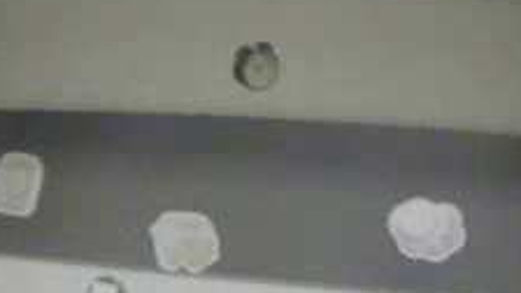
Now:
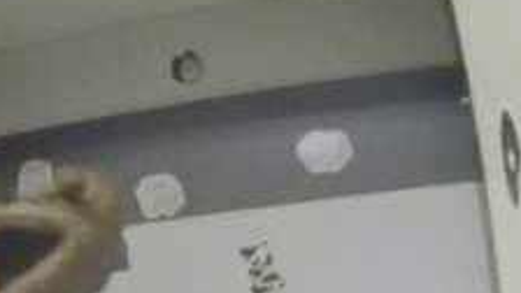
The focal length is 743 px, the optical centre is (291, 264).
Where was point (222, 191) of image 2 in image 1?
[272, 254]
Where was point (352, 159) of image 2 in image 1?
[461, 248]
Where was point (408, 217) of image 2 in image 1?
out of view
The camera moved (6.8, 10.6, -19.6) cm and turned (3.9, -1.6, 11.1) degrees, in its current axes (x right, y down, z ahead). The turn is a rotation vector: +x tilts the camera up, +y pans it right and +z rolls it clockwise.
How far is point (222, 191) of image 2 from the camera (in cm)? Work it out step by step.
Same point in image 1: (272, 254)
Lens distortion: too large to triangulate
Depth by eye: about 69.1 cm
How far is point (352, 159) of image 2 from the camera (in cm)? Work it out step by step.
Same point in image 1: (461, 248)
Lens distortion: too large to triangulate
Depth by eye: about 67.0 cm
